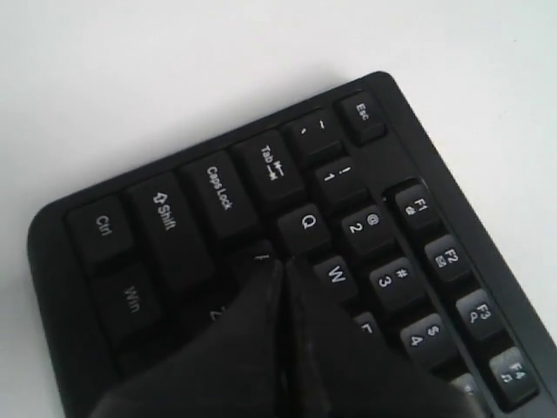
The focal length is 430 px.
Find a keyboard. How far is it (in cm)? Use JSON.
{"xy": [337, 180], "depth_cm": 14.5}
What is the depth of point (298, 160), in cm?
14.7
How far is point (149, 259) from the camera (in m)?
0.134
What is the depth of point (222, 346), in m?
0.071
